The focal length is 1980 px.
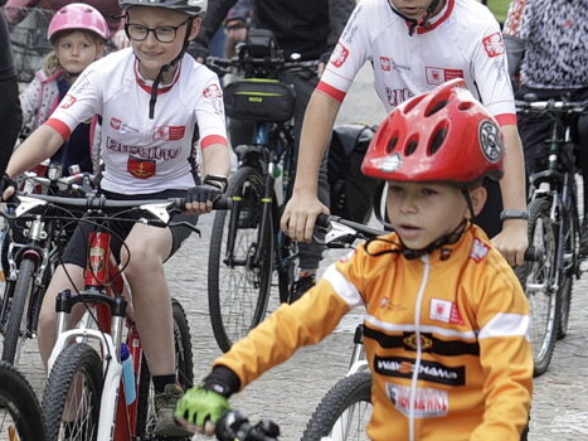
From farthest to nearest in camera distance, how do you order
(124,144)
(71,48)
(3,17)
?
(71,48) > (124,144) > (3,17)

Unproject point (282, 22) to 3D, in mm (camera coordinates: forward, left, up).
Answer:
(10143, 58, 1016)

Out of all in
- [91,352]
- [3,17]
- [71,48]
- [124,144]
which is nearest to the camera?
[3,17]

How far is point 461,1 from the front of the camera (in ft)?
20.7

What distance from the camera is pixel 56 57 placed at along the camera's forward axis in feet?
27.6

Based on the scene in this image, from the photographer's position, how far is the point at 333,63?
6.23 metres

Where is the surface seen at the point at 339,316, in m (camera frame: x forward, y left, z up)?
(4.19, -0.09, -0.20)

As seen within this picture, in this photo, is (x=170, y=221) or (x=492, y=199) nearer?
(x=170, y=221)

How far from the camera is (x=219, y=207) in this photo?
540cm

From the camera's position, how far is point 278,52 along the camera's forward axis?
9.83 meters

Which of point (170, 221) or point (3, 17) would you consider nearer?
point (3, 17)

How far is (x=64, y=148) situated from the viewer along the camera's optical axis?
7893mm

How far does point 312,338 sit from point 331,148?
17.0 ft

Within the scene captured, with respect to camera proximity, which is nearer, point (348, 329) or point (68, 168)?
point (68, 168)

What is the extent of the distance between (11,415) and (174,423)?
1.13 meters

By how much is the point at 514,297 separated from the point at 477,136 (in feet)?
1.12

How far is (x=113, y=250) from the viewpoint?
572cm

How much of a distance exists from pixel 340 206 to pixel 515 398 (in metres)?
5.33

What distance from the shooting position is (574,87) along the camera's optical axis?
9.53m

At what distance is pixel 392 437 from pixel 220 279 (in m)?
4.75

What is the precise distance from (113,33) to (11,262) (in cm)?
277

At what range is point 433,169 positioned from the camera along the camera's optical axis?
13.4 ft

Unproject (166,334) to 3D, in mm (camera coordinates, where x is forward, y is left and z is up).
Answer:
(5761, 370, -332)
